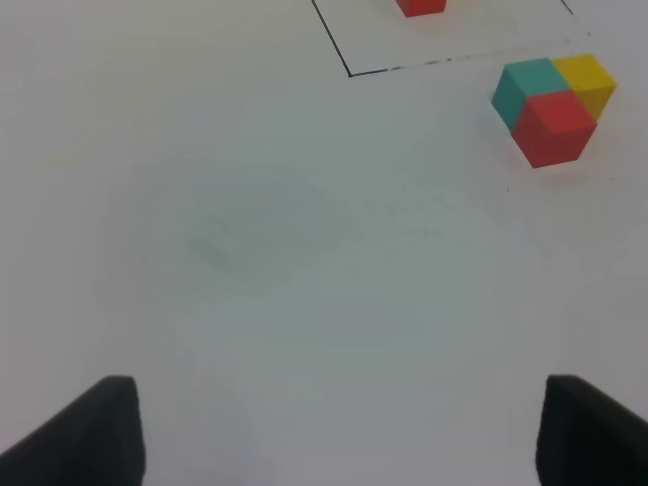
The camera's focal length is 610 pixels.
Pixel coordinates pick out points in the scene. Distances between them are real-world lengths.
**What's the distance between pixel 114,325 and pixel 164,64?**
22.1 cm

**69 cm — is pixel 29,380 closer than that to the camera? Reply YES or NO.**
YES

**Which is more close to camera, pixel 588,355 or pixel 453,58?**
pixel 588,355

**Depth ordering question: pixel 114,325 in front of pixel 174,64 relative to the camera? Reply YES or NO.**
YES

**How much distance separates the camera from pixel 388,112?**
45.1 cm

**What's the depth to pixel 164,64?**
47.2 cm

